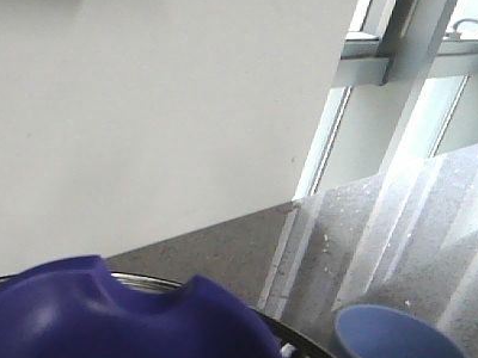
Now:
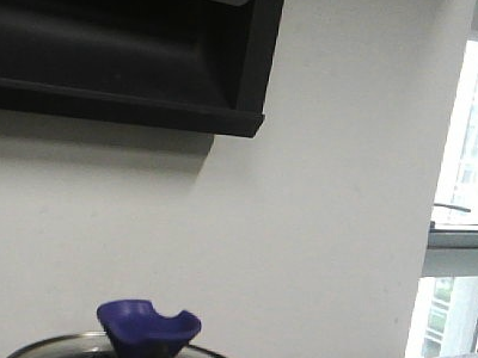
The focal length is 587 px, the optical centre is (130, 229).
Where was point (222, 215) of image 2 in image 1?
[120, 47]
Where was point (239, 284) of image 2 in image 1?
[137, 138]
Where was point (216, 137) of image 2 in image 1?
out of view
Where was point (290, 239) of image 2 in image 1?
[200, 75]
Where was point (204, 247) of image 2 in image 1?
[96, 93]
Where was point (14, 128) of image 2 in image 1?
out of view
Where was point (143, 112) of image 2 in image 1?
out of view
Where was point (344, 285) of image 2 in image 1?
[250, 127]
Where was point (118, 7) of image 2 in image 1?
out of view
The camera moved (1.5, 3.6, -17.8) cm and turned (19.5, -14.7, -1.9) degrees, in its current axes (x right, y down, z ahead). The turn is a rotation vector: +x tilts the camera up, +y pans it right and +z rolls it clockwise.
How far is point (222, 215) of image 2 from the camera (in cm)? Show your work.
In image 1: (120, 47)
Lens distortion: small
Without the rotation = (120, 47) rotated by (-19.5, 14.7, 1.9) degrees = (275, 253)
Disparity in x = 275 − 222 = 53 px
Pixels from centre = 275 − 130 = 145 px
Depth = (focal length × move right − pixels from centre × move ahead) / disparity = (587 × 1.5 − 145 × (-17.8)) / 53 = (880.5 − (-2581)) / 53 = 3461.5 / 53 = 65.3 cm
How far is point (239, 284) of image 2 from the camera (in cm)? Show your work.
In image 1: (137, 138)
Lens distortion: small
Without the rotation = (137, 138) rotated by (-19.5, 14.7, 1.9) degrees = (293, 344)
Disparity in y = 344 − 284 = 60 px
Pixels from centre = 344 − 229 = 115 px
Depth = (focal length × move down − pixels from centre × move ahead) / disparity = (587 × 3.6 − 115 × (-17.8)) / 60 = (2113.2 − (-2047)) / 60 = 4160.2 / 60 = 69.3 cm
